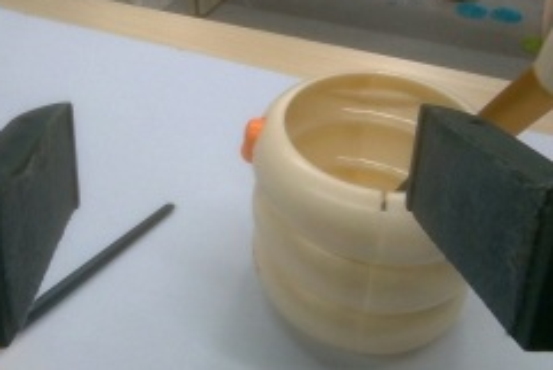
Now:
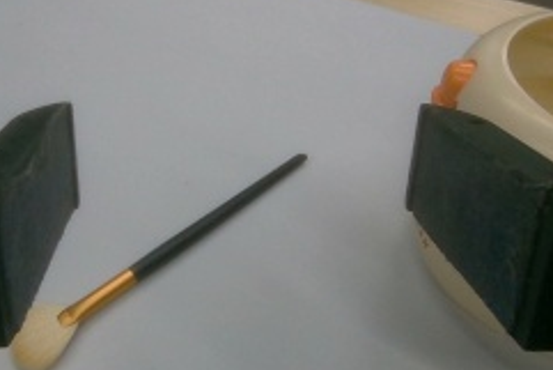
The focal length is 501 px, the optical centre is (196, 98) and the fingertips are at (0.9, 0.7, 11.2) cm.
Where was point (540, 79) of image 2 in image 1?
[337, 126]
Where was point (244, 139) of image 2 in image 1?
[121, 194]
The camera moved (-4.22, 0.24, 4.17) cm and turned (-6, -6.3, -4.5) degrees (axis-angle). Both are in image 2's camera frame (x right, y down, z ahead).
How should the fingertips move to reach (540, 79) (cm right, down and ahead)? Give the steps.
Same point in image 1: (337, 126)
Lens distortion: small
Corrected for the turn = (337, 126) rotated by (6, 6.3, 4.5) degrees = (398, 87)
Disparity in x = 398 - 540 = -142 px
Pixels from centre = 398 - 196 = 202 px
Depth = (focal length · move right - pixels from centre · move ahead) / disparity = (501 · (-4.22) - 202 · 4.17) / (-142) = (-2114.22 - 842.34) / (-142) = -2956.56 / (-142) = 20.8 cm
Right of the camera = (x - centre x) · depth / focal length = (540 - 196) · 20.8 / 501 = 14.3 cm
Down from the camera = (y - centre y) · depth / focal length = (79 - 98) · 20.8 / 501 = -0.8 cm
Offset = (right, down, depth) - fingertips = (14.3, -0.8, 20.8) - (0.9, 0.7, 11.2) = (13.4, -1.5, 9.6) cm
Between the fingers? no
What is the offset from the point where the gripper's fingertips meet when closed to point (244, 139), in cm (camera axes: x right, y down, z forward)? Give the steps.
Same point in image 1: (121, 194)
Lens distortion: small
Corrected for the turn = (121, 194) rotated by (6, 6.3, 4.5) degrees = (172, 136)
Disparity in x = 172 - 244 = -72 px
Pixels from centre = 172 - 196 = -24 px
Depth = (focal length · move right - pixels from centre · move ahead) / disparity = (501 · (-4.22) - (-24) · 4.17) / (-72) = (-2114.22 - (-100.08)) / (-72) = -2014.14 / (-72) = 28.0 cm
Right of the camera = (x - centre x) · depth / focal length = (244 - 196) · 28.0 / 501 = 2.7 cm
Down from the camera = (y - centre y) · depth / focal length = (139 - 98) · 28.0 / 501 = 2.3 cm
Offset = (right, down, depth) - fingertips = (2.7, 2.3, 28.0) - (0.9, 0.7, 11.2) = (1.8, 1.6, 16.8) cm
Between the fingers? no
